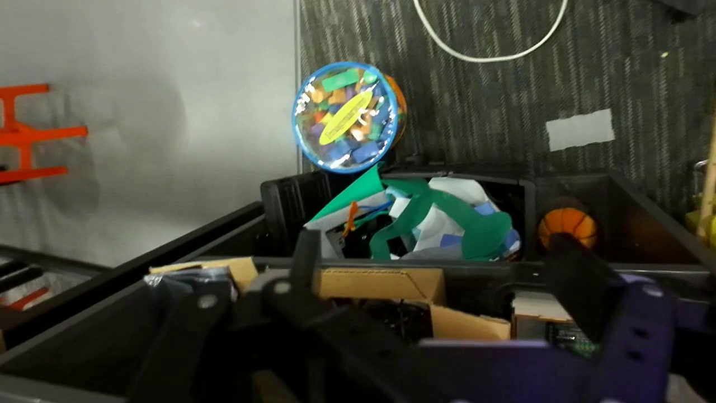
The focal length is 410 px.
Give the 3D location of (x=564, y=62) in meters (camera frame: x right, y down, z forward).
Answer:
(0.502, -0.339, 1.001)

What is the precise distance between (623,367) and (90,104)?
7.341 ft

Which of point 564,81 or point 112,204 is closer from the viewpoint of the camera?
point 564,81

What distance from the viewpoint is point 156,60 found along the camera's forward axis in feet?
5.530

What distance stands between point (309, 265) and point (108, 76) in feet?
6.756

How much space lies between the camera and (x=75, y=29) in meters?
1.793

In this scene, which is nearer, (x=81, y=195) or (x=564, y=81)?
(x=564, y=81)

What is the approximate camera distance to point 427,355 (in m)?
0.085

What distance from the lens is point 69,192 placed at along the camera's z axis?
2026 millimetres

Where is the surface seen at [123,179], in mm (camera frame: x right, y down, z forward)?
(-1074, -102, 1880)

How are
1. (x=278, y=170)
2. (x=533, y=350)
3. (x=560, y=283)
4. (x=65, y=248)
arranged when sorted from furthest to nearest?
(x=65, y=248) > (x=278, y=170) > (x=560, y=283) > (x=533, y=350)

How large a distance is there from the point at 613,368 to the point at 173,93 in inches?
73.37

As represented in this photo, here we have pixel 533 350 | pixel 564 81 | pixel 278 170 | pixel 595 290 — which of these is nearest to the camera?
pixel 533 350

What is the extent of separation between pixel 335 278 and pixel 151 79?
5.037 feet

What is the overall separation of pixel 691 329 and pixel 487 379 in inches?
2.71

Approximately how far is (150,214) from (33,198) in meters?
0.791

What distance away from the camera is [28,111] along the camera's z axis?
201.1 cm

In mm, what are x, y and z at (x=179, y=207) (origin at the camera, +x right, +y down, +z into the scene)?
(-782, 28, 1797)

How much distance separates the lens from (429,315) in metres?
0.566

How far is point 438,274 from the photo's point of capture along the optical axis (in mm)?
598

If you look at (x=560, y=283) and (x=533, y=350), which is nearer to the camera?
(x=533, y=350)

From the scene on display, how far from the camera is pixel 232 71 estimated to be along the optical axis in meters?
1.579

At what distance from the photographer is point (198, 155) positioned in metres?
1.708
